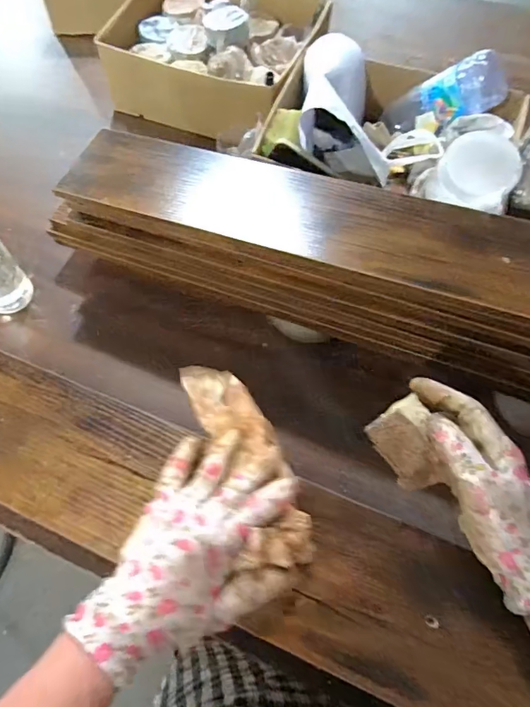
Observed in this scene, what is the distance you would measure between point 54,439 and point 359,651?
0.295 metres

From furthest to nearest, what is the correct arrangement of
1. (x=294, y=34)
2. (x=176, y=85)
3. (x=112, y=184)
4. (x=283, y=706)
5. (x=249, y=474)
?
(x=294, y=34) → (x=176, y=85) → (x=112, y=184) → (x=283, y=706) → (x=249, y=474)

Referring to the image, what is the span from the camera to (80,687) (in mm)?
291

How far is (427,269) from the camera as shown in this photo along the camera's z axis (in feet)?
1.585

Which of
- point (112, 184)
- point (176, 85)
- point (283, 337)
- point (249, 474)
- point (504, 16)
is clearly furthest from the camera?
point (504, 16)

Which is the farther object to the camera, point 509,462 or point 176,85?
point 176,85

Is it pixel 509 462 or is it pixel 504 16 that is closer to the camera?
pixel 509 462

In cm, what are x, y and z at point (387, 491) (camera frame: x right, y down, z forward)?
(12.9, 14.7, 52.5)

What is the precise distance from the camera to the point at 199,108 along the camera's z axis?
715 millimetres

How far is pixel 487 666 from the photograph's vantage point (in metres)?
0.354

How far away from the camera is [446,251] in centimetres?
48.9

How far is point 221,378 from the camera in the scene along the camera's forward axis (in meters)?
0.456

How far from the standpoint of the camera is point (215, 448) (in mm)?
394

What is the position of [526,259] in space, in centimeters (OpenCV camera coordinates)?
(24.5, -9.0, 46.6)

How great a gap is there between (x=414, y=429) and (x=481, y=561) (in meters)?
0.106

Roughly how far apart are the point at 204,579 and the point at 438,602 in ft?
0.579

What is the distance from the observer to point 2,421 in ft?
1.330

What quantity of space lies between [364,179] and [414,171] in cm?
8.5

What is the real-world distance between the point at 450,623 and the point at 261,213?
407mm

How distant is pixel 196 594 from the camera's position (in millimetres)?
320

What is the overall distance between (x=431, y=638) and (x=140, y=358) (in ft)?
1.418

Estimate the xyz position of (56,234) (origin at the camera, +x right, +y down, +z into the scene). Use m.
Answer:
(-0.286, -0.164, 0.597)

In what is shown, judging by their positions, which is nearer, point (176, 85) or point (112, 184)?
point (112, 184)
